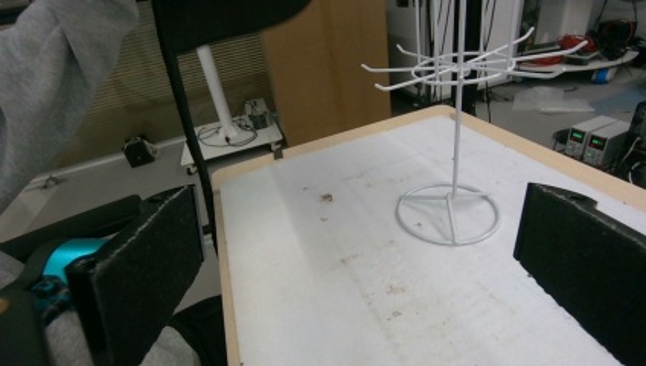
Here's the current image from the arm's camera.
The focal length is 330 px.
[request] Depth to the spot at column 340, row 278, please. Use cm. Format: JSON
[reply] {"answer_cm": 39.6}
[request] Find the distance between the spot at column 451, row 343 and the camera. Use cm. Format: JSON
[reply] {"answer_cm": 30.7}
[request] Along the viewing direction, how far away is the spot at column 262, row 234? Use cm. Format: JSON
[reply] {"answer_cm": 49.3}
